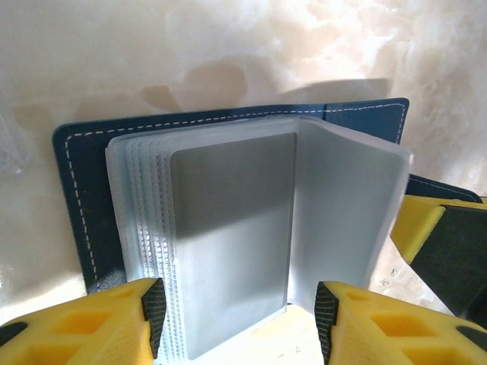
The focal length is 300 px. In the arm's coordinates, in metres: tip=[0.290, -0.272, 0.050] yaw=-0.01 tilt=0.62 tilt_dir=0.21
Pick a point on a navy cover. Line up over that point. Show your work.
Navy cover: pixel (84, 198)
Spot straight below the gripper: (207, 262)
Gap right in the image ≈ -0.035 m
Gap up in the image ≈ 0.029 m
Image right, in the arm's axes = (cos(yaw), sin(yaw)) = (cos(-0.01), sin(-0.01)) = (1.000, -0.010)
Image up, in the arm's axes = (-sin(yaw), cos(yaw)) = (0.010, 1.000)
Move = gap right × image right + gap up × image up = -0.035 × (1.000, -0.010) + 0.029 × (0.010, 1.000) = (-0.035, 0.029) m
New position = tip + move = (0.290, -0.272) + (-0.035, 0.029) = (0.255, -0.243) m
Distance to move = √((-0.035)² + 0.029²) = 0.045 m
Already lined up (within 0.02 m)? 0.045 ≥ 0.02, so no
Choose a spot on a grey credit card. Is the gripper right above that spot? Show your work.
Grey credit card: pixel (232, 228)
Spot straight below the gripper: (207, 262)
Gap right in the image ≈ 0.011 m
Gap up in the image ≈ 0.010 m
Image right, in the arm's axes = (cos(yaw), sin(yaw)) = (cos(-0.01), sin(-0.01)) = (1.000, -0.010)
Image up, in the arm's axes = (-sin(yaw), cos(yaw)) = (0.010, 1.000)
Move = gap right × image right + gap up × image up = 0.011 × (1.000, -0.010) + 0.010 × (0.010, 1.000) = (0.011, 0.010) m
New position = tip + move = (0.290, -0.272) + (0.011, 0.010) = (0.301, -0.262) m
Distance to move = √(0.011² + 0.010²) = 0.015 m
Lined up (within 0.02 m)? 0.015 < 0.02, so yes
